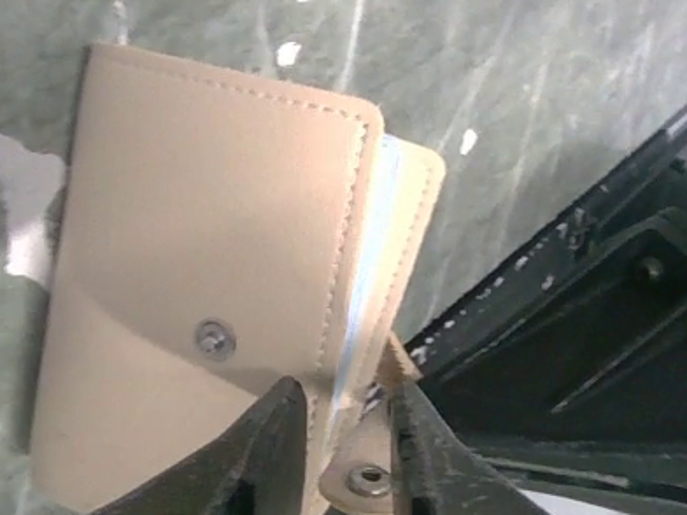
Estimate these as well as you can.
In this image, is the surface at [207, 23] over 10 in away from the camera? nope
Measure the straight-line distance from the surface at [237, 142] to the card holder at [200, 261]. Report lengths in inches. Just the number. 1.0
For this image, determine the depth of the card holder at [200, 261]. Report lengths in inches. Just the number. 6.3
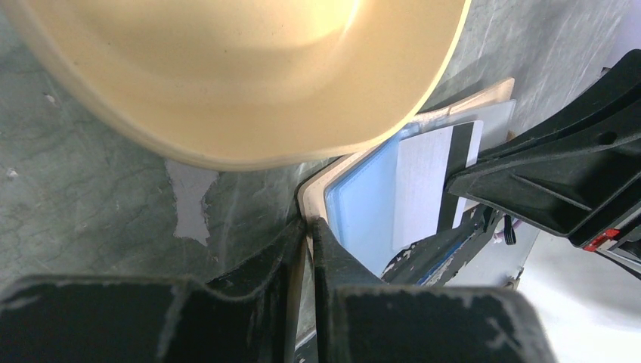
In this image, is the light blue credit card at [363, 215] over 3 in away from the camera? yep
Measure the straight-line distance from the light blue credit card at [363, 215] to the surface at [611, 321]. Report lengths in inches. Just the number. 42.2
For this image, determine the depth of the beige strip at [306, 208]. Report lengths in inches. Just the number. 5.7
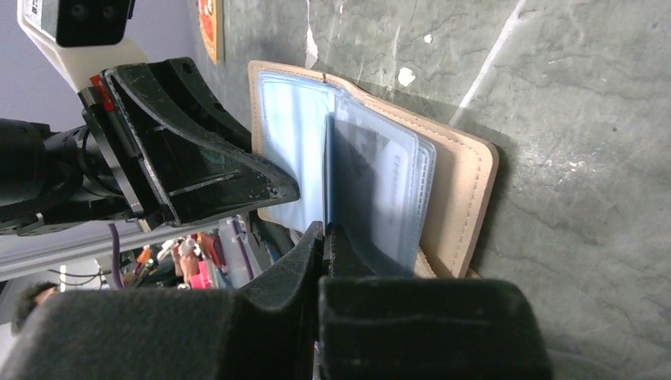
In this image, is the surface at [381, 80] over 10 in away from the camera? nope
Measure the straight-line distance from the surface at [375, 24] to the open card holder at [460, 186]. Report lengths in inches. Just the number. 2.7
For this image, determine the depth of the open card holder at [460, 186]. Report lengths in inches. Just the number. 3.9
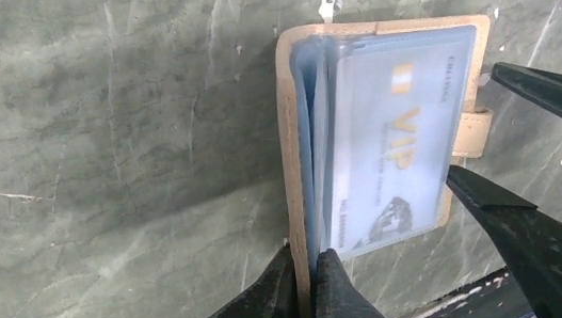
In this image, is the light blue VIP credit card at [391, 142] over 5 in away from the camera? yep
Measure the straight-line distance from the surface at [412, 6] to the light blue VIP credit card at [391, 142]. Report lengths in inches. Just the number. 2.0
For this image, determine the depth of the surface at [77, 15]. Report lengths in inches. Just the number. 5.0
